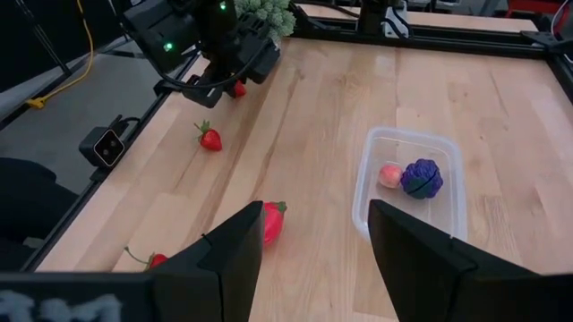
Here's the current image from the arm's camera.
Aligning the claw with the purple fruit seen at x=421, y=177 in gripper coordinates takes 15.6 centimetres right and 8.8 centimetres down.
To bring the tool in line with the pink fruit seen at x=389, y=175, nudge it right.
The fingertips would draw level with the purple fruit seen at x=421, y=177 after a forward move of 23.8 centimetres.
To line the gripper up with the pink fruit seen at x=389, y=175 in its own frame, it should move 12.4 centimetres right and 9.6 centimetres down.
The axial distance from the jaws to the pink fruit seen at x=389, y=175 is 26.2 centimetres.
